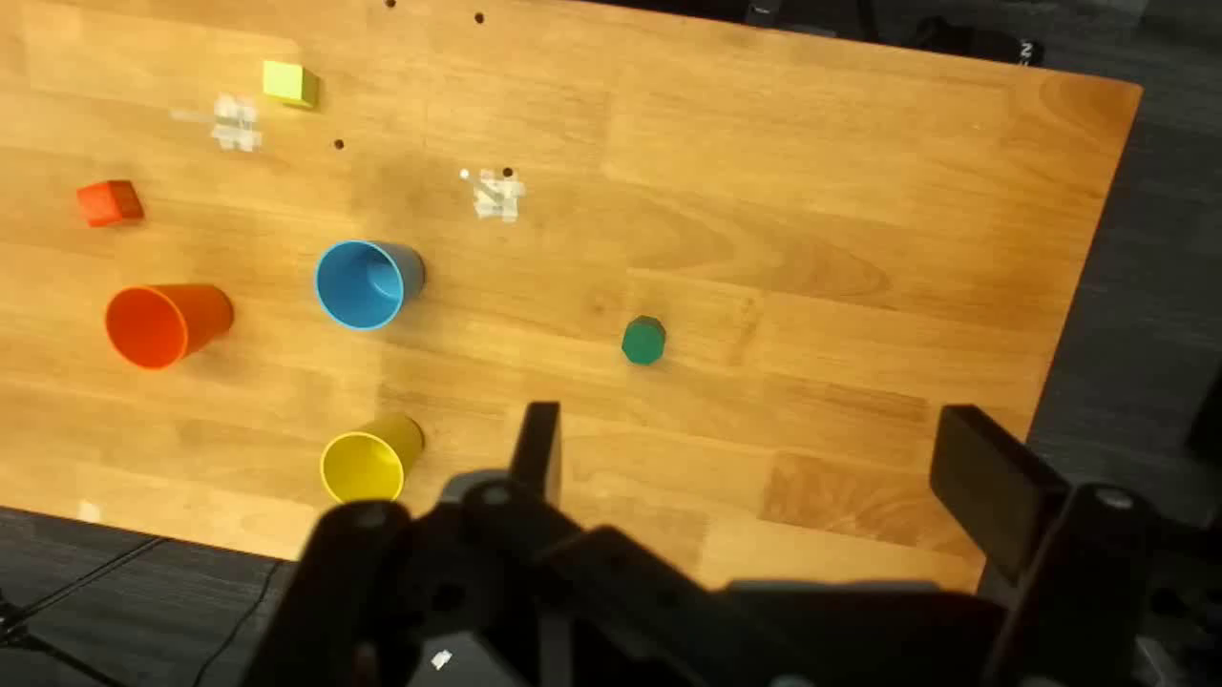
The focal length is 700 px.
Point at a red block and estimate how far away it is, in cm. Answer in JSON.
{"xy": [108, 201], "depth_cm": 64.7}
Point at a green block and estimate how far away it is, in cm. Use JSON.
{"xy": [642, 342], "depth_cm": 63.3}
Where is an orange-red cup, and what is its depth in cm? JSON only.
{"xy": [161, 323], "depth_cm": 67.3}
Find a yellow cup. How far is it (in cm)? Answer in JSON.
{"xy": [372, 464], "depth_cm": 70.8}
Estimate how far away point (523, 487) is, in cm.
11.9
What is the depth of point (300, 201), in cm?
66.6
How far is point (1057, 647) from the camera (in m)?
0.075
